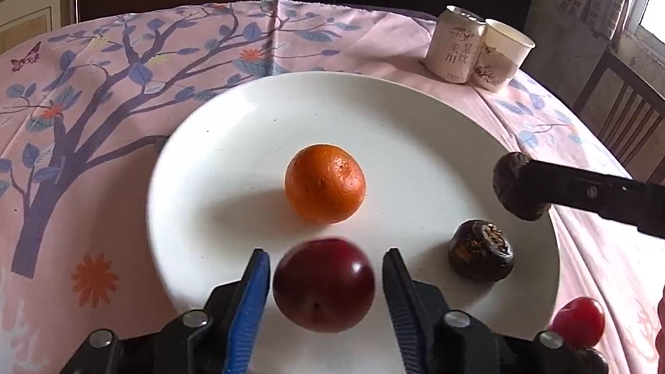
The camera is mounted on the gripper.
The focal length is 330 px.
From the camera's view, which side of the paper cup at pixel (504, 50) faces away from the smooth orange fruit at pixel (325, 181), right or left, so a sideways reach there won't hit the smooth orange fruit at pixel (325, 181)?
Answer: Right
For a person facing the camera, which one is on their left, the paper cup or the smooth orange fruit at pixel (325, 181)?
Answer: The paper cup
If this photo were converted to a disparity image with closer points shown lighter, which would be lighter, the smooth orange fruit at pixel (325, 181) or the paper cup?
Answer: The smooth orange fruit
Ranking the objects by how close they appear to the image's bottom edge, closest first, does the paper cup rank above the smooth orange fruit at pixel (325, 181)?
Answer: No
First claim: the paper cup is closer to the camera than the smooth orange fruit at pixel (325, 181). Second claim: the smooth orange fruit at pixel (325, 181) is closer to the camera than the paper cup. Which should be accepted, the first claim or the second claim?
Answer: The second claim
